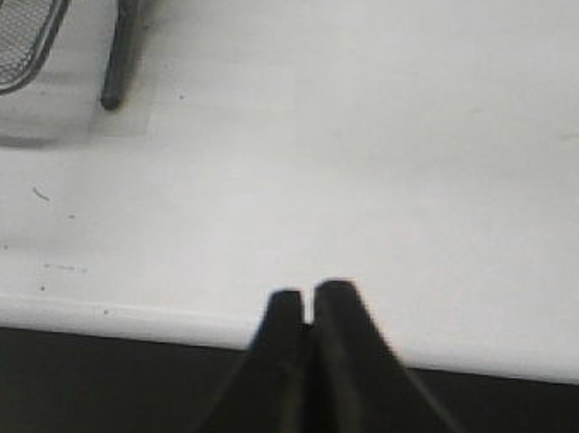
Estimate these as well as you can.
Input: Is the spot at (163, 132) at less than 8.6 in from the camera?
[a] No
[b] Yes
Output: a
Input: Is the spot at (19, 194) at less than 30 in from the camera?
[a] No
[b] Yes
Output: b
Input: Is the spot at (454, 290) at less than 30 in from the camera?
[a] Yes
[b] No
Output: a
